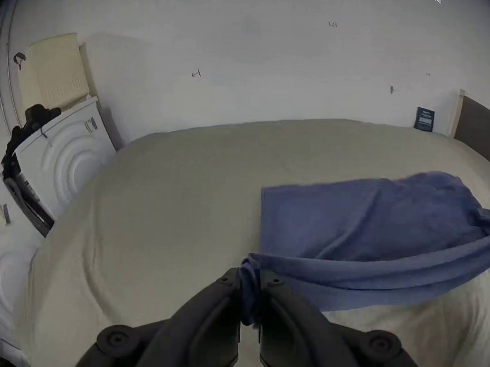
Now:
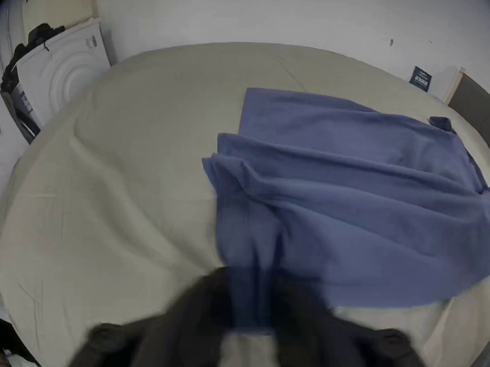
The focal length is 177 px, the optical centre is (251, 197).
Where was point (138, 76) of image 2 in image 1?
[134, 176]
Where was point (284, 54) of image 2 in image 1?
[284, 137]
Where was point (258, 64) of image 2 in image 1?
[257, 168]
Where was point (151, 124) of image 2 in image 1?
[152, 294]
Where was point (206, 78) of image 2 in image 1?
[201, 205]
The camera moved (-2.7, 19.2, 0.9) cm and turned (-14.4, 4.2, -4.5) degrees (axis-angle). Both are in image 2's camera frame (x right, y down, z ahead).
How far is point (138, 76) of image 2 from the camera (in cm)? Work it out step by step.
In image 1: (134, 176)
Lens distortion: too large to triangulate
Depth ≈ 42.9 cm
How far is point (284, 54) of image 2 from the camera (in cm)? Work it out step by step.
In image 1: (284, 137)
Lens distortion: too large to triangulate
Depth ≈ 50.7 cm
